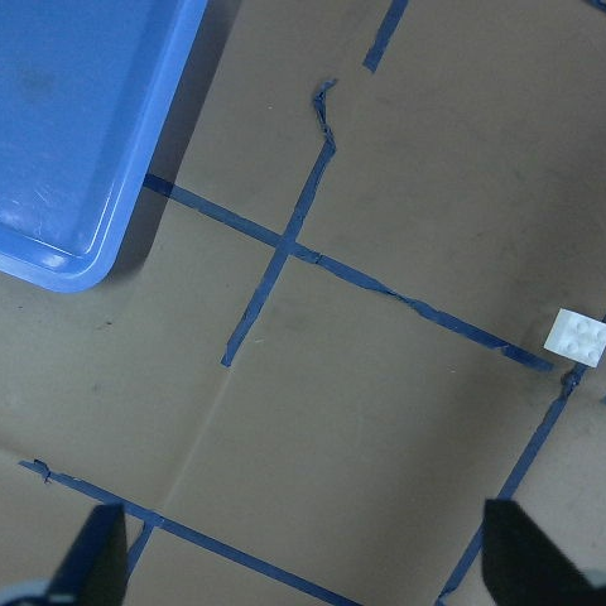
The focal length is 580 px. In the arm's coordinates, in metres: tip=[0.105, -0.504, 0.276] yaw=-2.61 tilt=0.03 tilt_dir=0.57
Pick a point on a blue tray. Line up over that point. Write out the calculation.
Blue tray: at (9, 116)
Where the gripper would land: (285, 345)
Offset right in the picture ≈ -0.195 m
Offset up in the picture ≈ 0.169 m
Picture right, in the arm's axes = (cos(yaw), sin(yaw)) = (cos(-2.61), sin(-2.61)) = (-0.862, -0.507)
Picture up, in the arm's axes = (-sin(yaw), cos(yaw)) = (0.507, -0.862)
Move = offset right × picture right + offset up × picture up = -0.195 × (-0.862, -0.507) + 0.169 × (0.507, -0.862) = (0.254, -0.047) m
Goal = tip + move = (0.105, -0.504) + (0.254, -0.047) = (0.359, -0.551) m
Distance to move = √(0.254² + (-0.047)²) = 0.258 m
Lined up before moving (within 0.02 m)? 0.258 ≥ 0.02, so no
